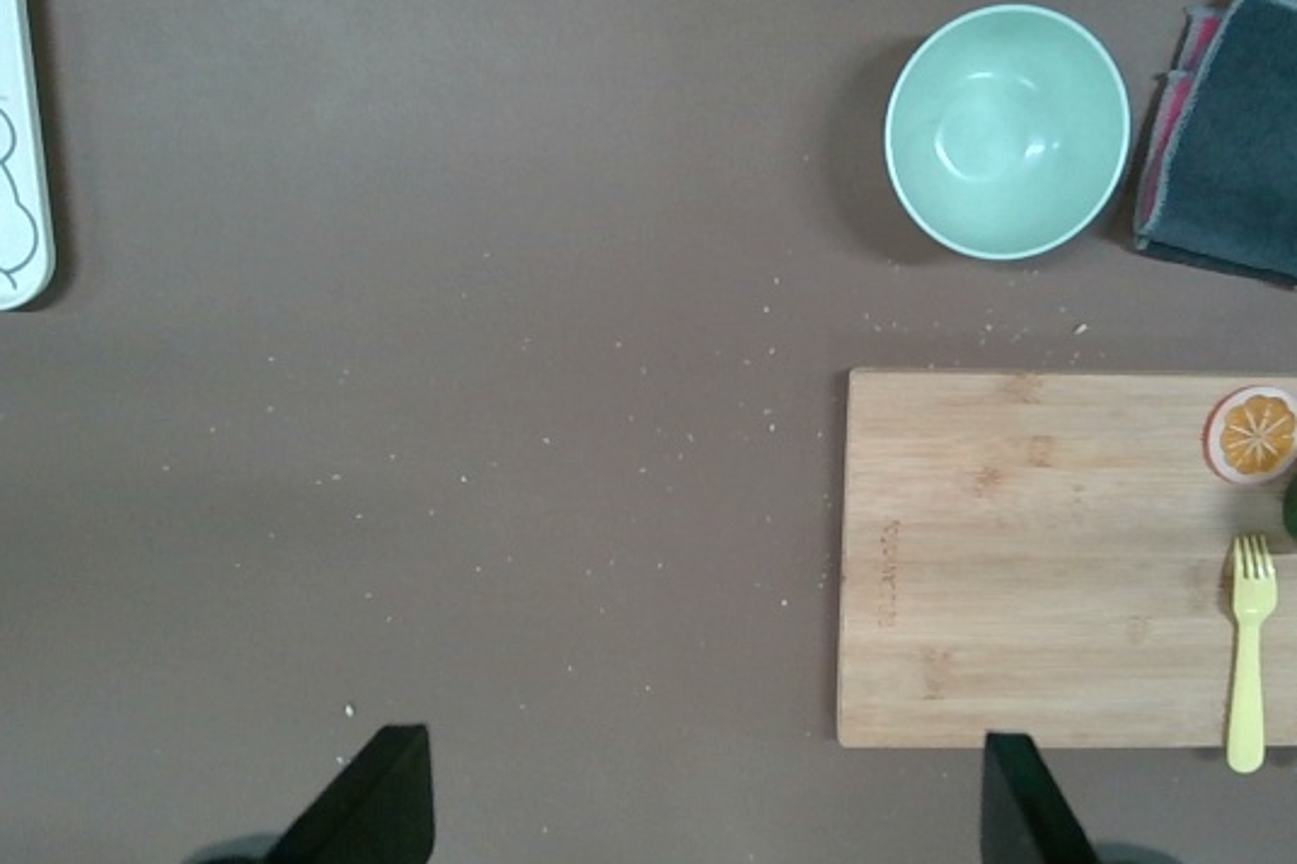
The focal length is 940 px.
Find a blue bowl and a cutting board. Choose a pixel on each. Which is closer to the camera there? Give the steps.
Blue bowl: pixel (1005, 119), depth: about 48.8 cm
Cutting board: pixel (1039, 519), depth: about 54.3 cm
Comparison: 48.8 < 54.3
Closer to the camera: blue bowl
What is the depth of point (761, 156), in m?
0.507
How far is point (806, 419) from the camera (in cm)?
54.3
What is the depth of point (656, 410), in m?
0.540
